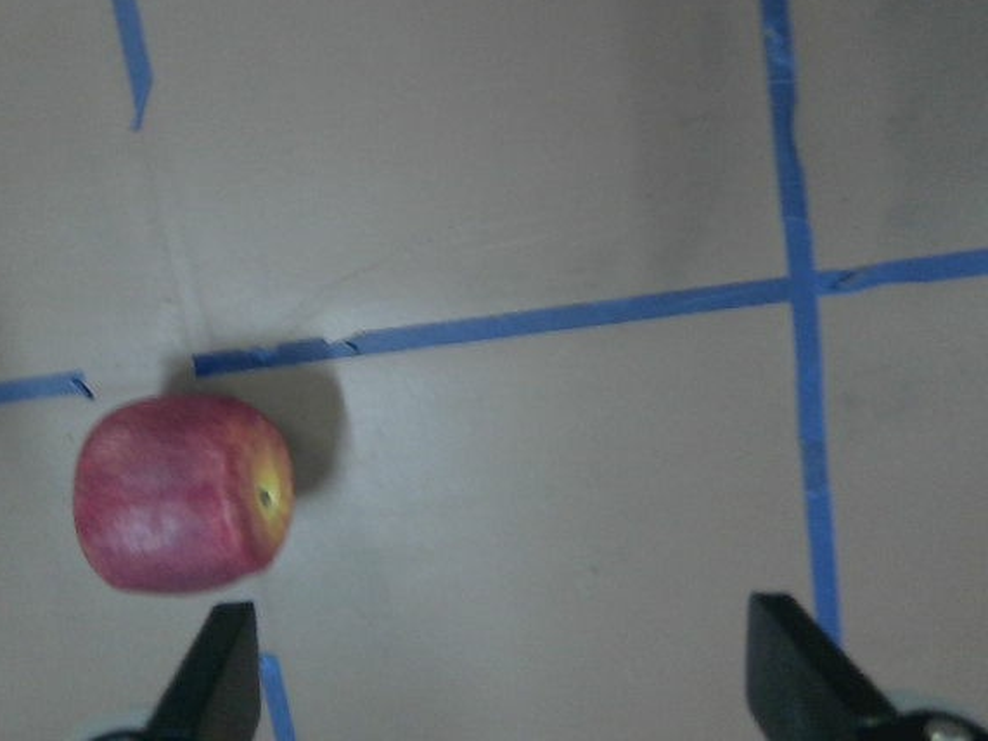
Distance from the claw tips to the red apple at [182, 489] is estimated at 0.160 metres.
